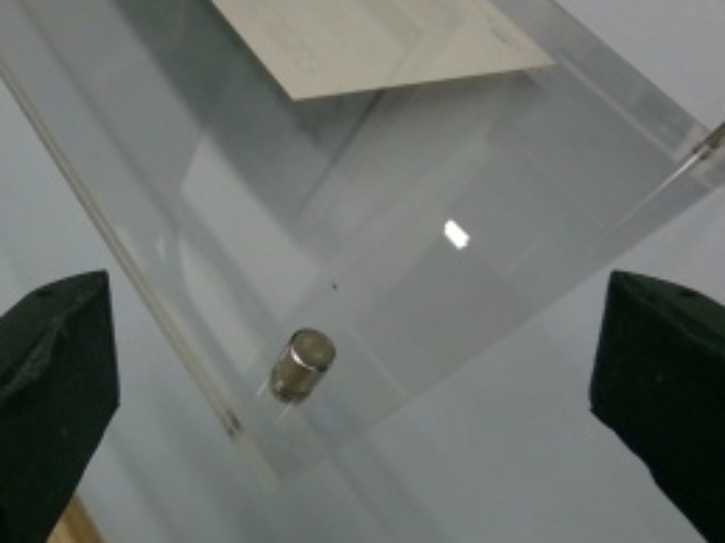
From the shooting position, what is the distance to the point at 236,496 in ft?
0.439

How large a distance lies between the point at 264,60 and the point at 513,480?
0.159m

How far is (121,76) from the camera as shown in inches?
7.58

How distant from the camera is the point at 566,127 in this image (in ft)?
0.793

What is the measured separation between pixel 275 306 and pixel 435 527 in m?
0.067

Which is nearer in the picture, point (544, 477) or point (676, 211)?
point (544, 477)

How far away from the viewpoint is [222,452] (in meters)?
0.138

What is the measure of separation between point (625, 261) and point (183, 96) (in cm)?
15.6

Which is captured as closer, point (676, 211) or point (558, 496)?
point (558, 496)

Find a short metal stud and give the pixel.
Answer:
[303,362]

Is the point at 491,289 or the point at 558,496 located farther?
the point at 491,289

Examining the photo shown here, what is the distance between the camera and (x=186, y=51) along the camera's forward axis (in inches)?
8.17

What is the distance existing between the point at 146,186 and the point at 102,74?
0.049 meters

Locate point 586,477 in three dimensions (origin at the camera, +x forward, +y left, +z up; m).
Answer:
(0.162, -0.057, -0.053)

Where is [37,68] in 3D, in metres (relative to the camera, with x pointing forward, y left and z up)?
(0.185, 0.104, 0.065)

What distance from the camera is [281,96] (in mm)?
208

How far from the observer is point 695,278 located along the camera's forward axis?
0.703 ft

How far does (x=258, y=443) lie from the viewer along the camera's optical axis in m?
0.141
